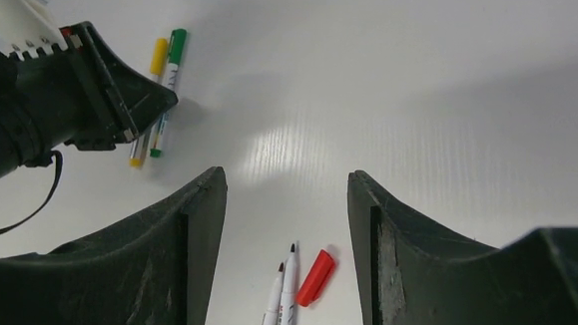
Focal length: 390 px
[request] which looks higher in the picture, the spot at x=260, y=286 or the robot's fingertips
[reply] The robot's fingertips are higher in the picture.
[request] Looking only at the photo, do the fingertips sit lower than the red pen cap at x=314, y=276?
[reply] No.
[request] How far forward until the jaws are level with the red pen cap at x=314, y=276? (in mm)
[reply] Roughly 16 mm ahead of the tips.
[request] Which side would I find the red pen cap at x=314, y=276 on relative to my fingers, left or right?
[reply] Looks like right.
